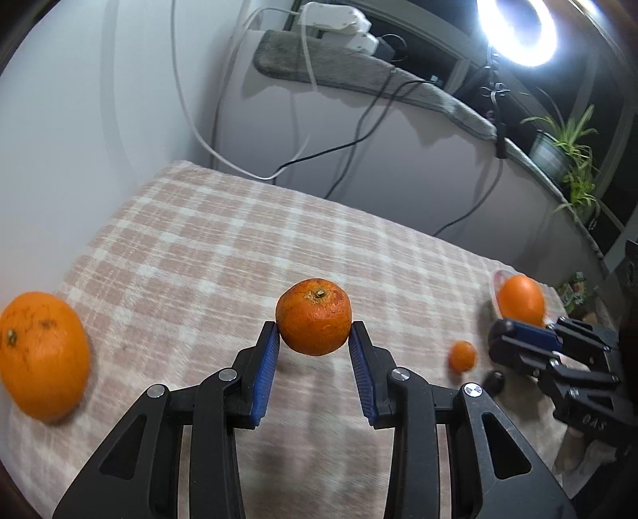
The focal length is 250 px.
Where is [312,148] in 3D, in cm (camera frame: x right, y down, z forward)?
(-0.3, -20.3, 39.3)

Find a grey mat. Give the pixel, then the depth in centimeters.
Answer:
(359, 76), 28.9 centimeters

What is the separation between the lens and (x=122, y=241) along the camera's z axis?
0.521 feet

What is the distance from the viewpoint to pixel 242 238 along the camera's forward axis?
0.204 m

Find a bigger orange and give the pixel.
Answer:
(41,355)

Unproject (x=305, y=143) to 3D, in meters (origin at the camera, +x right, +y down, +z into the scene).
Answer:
(-0.015, -0.210, 0.387)

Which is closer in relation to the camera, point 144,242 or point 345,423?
point 345,423

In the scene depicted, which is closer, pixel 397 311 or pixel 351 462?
pixel 351 462

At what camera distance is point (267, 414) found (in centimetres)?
11.6

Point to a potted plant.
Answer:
(566,151)

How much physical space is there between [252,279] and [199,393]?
11.6cm

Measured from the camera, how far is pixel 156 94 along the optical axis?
168 millimetres

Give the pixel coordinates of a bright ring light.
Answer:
(518,28)

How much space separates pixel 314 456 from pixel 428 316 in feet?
0.517

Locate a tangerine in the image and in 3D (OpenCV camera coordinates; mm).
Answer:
(313, 317), at (0, 23, 108)

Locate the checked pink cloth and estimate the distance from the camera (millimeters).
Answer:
(223, 239), 197 millimeters

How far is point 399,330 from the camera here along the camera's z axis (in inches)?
7.37

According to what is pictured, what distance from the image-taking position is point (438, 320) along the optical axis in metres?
0.207

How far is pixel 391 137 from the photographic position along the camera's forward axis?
36.6 cm

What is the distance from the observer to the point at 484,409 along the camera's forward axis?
0.054 meters

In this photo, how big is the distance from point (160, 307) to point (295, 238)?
131 mm

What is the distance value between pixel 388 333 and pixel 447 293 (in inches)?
4.19

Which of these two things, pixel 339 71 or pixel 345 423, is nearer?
pixel 345 423
